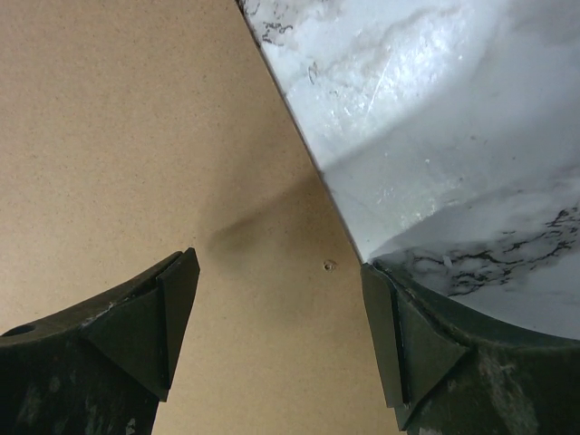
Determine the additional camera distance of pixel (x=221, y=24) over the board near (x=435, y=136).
2.6 centimetres.

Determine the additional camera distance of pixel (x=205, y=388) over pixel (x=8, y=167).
3.2 centimetres.

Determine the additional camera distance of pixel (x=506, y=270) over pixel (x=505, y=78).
2.6 centimetres.

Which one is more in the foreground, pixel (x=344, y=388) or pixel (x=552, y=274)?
Pixel (x=552, y=274).

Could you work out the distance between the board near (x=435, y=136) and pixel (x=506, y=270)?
4.9 centimetres.

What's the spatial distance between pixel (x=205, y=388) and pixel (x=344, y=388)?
7.4 centimetres.

